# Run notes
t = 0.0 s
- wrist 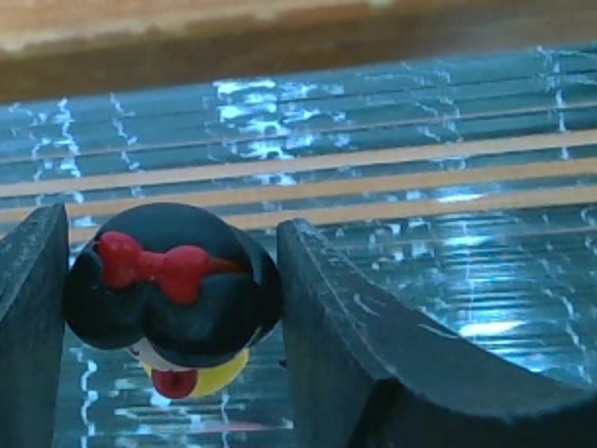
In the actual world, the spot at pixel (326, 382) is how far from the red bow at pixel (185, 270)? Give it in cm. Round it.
3 cm

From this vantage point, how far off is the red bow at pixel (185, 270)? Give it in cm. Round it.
13 cm

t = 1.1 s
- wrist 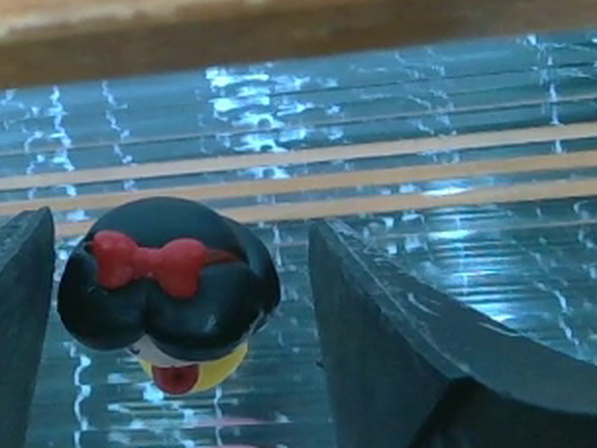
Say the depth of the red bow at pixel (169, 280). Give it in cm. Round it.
12 cm

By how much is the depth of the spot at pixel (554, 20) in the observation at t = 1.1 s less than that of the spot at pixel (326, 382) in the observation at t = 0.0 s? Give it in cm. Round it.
6 cm

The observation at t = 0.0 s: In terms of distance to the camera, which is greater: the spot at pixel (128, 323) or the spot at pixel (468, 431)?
the spot at pixel (128, 323)

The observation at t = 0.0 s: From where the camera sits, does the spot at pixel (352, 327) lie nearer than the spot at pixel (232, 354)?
yep

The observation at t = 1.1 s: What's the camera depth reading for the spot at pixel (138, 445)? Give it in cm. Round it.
32 cm

